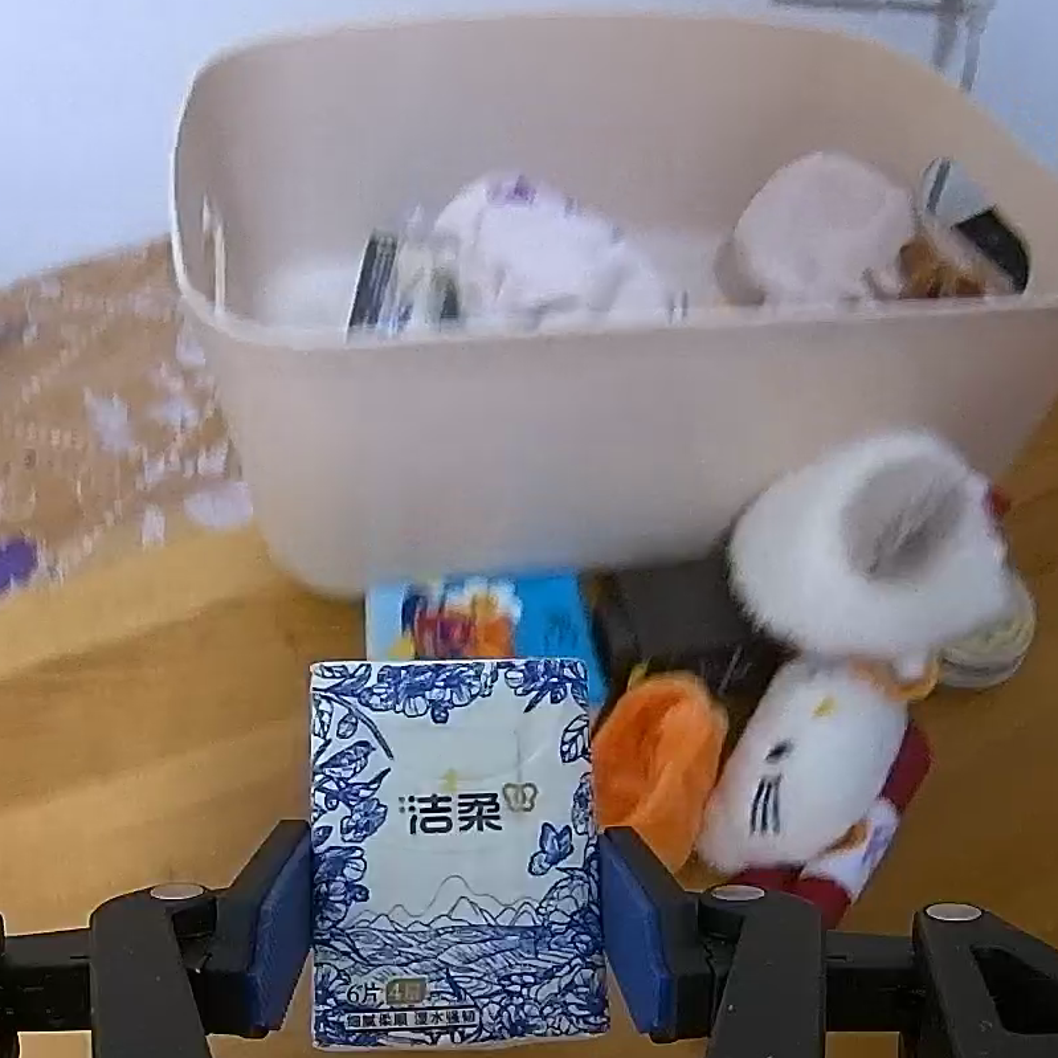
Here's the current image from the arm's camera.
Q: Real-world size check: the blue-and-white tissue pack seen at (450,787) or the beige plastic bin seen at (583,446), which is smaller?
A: the blue-and-white tissue pack
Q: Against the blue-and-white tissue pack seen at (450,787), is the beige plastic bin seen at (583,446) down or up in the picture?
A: up
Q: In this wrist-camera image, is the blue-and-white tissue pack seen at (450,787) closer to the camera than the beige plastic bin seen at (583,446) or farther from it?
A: closer
